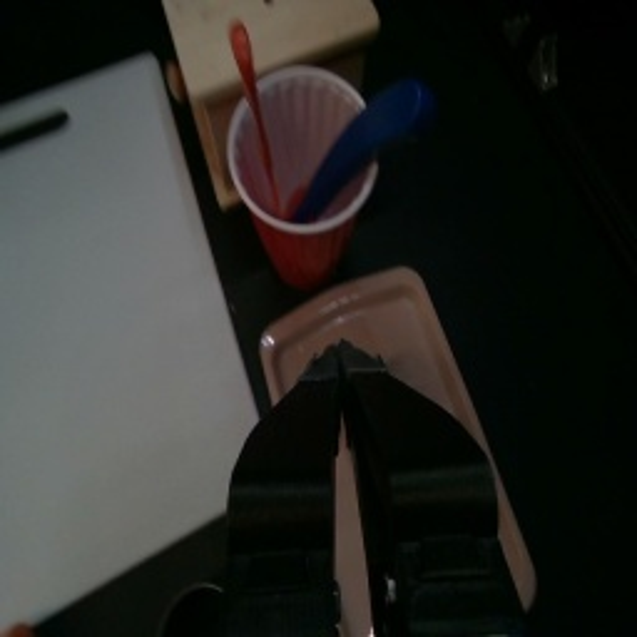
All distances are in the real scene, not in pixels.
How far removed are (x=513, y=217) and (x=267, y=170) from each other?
24.2cm

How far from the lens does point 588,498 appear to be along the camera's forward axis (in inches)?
11.85

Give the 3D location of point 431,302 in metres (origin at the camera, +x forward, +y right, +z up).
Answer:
(0.349, 0.099, 0.011)

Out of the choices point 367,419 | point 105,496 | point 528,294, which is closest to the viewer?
point 367,419

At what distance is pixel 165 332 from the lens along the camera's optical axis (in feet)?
1.097

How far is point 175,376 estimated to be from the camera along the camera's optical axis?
0.323 meters

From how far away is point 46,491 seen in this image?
296 millimetres

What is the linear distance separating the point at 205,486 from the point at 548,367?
0.966 ft

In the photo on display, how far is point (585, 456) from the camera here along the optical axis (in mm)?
310

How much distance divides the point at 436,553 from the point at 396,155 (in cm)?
36.7

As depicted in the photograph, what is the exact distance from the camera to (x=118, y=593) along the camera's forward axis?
0.275 m

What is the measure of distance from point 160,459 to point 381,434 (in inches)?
10.46

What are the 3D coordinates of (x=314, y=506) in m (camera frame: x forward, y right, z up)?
(0.071, -0.001, -0.025)

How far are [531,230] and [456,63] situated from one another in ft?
0.568

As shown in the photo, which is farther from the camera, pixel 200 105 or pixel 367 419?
pixel 200 105

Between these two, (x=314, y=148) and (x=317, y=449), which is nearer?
(x=317, y=449)

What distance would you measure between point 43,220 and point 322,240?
284mm

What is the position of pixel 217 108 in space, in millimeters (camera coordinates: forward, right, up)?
(302, -81, 123)

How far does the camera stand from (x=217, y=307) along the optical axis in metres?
0.342

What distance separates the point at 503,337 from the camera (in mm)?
340

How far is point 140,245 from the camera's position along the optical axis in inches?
14.16

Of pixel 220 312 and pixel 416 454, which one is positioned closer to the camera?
pixel 416 454

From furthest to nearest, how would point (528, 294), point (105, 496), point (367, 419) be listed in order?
point (528, 294), point (105, 496), point (367, 419)
